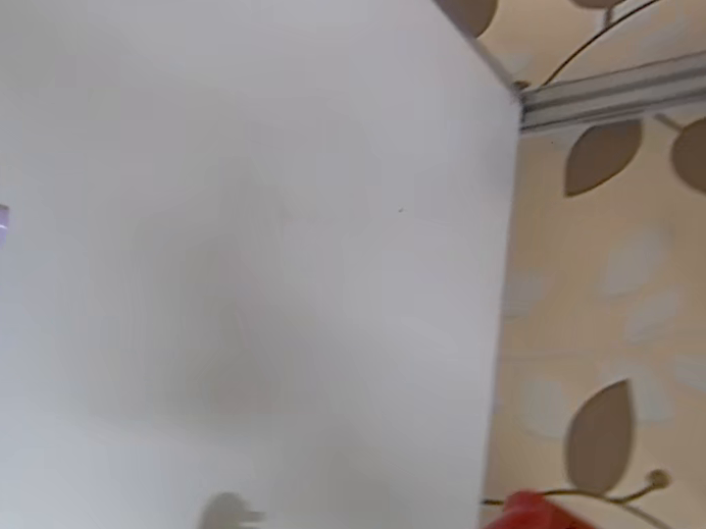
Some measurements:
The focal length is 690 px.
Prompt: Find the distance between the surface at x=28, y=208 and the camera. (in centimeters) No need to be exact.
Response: 28 cm.

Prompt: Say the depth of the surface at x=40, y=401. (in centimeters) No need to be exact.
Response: 28 cm.

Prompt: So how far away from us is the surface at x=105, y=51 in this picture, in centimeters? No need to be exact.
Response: 33 cm.

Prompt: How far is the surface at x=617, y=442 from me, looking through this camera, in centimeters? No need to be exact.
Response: 78 cm.

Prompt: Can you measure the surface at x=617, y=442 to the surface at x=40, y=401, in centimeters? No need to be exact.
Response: 64 cm.

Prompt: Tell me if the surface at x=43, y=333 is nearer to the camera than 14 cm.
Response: No.

